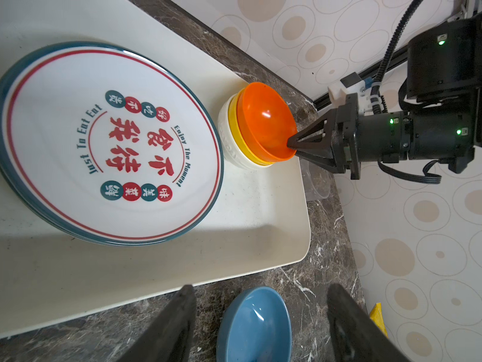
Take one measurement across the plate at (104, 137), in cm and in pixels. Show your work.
Actual size ≈ 18.9 cm
Opposite edges: (62, 230), (148, 59)
Size in the image = √((148 − 62)² + (230 − 59)²) = 191 px
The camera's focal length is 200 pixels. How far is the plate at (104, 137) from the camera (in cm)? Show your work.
Depth = focal length × actual size ÷ size in the image = 200 × 18.9 ÷ 191 = 19.8 cm
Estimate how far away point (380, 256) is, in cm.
64.5
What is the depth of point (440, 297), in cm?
54.9
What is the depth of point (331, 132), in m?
0.260
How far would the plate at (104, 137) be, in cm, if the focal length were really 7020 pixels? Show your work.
Depth = focal length × actual size ÷ size in the image = 7020 × 18.9 ÷ 191 = 694.6 cm
